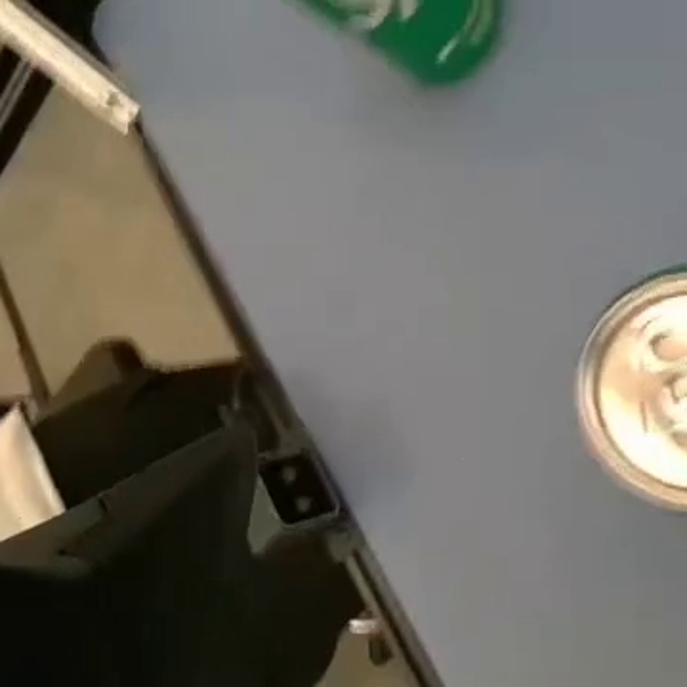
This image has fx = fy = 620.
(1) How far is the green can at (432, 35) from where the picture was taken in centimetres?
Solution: ~26.9cm
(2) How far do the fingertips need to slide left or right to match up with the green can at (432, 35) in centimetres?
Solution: left by 0.7cm
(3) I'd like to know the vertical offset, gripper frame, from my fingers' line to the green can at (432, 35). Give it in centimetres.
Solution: up by 8.9cm
